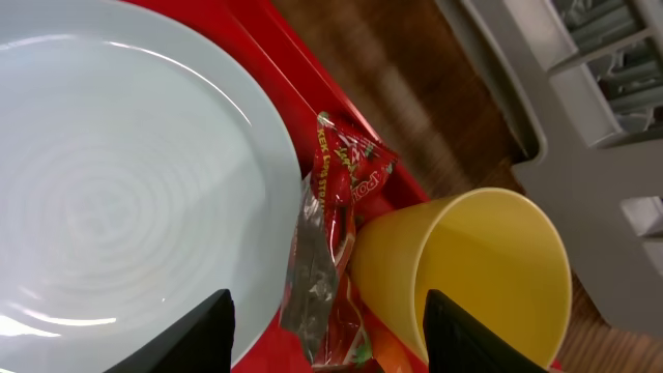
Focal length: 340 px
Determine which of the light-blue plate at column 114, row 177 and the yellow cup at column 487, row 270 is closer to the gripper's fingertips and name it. The yellow cup
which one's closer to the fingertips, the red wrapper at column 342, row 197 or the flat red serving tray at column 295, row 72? The red wrapper
